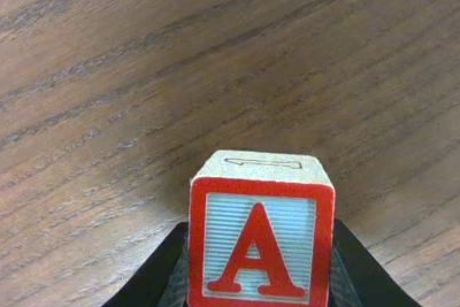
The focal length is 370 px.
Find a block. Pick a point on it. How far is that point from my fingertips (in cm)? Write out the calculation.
Where the fingertips would meet: pixel (252, 250), depth: about 9.5 cm
Block: pixel (262, 194), depth: about 7.7 cm
Ahead = object depth - fingertip depth = 7.7 - 9.5 = -1.8 cm
Right of the fingertips: about 0.2 cm
Down from the fingertips: about -1.8 cm
Total distance = sqrt(ahead^2 + right^2 + down^2) = sqrt((-1.8)^2 + 0.2^2 + (-1.8)^2) = 2.6 cm
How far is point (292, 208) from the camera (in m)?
0.077
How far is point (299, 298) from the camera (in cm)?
7.7
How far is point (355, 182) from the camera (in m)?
0.104
